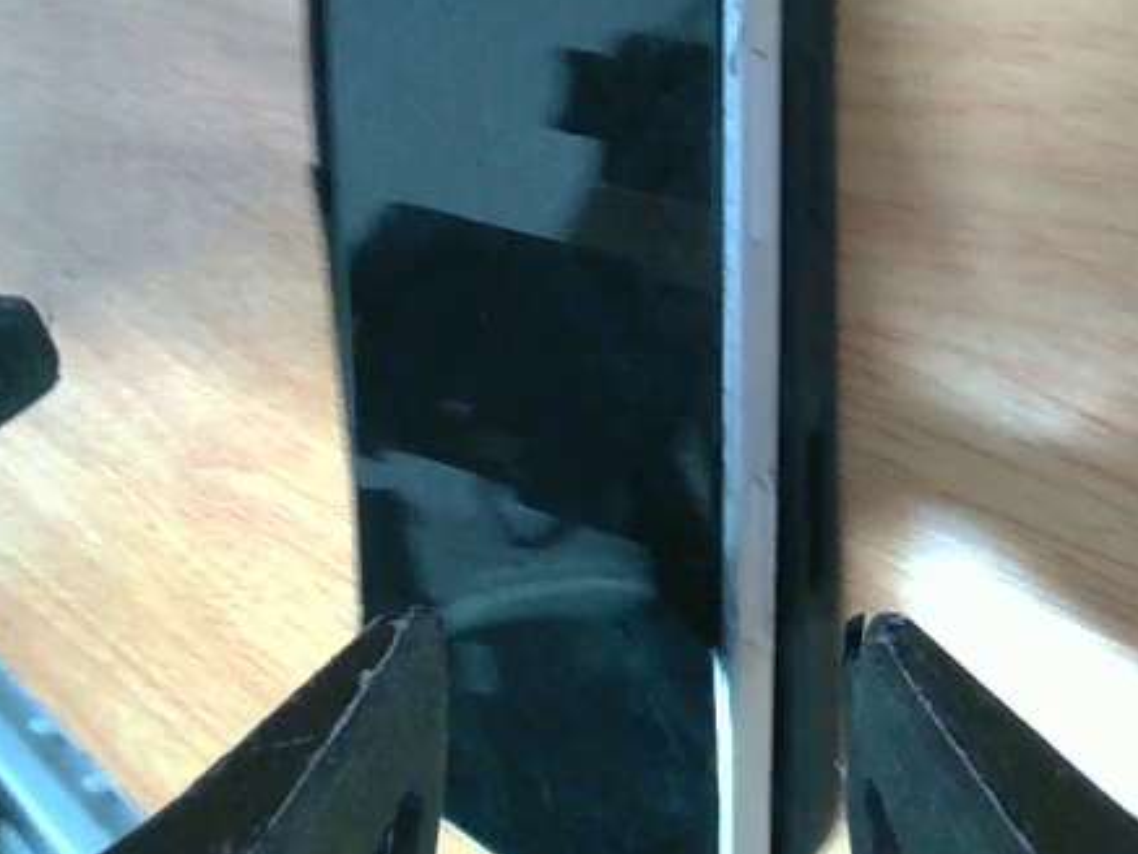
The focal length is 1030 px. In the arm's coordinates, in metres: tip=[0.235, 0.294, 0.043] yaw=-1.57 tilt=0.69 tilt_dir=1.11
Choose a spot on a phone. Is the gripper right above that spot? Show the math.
Phone: pixel (571, 32)
Where the gripper would land: (753, 593)
Gap right in the image ≈ -0.025 m
Gap up in the image ≈ 0.061 m
Image right, in the arm's axes = (cos(yaw), sin(yaw)) = (cos(-1.57), sin(-1.57)) = (0.001, -1.000)
Image up, in the arm's axes = (-sin(yaw), cos(yaw)) = (1.000, 0.001)
Move = gap right × image right + gap up × image up = -0.025 × (0.001, -1.000) + 0.061 × (1.000, 0.001) = (0.061, 0.025) m
New position = tip + move = (0.235, 0.294) + (0.061, 0.025) = (0.296, 0.319) m
Distance to move = √(0.061² + 0.025²) = 0.066 m
Lined up (within 0.02 m)? 0.066 ≥ 0.02, so no
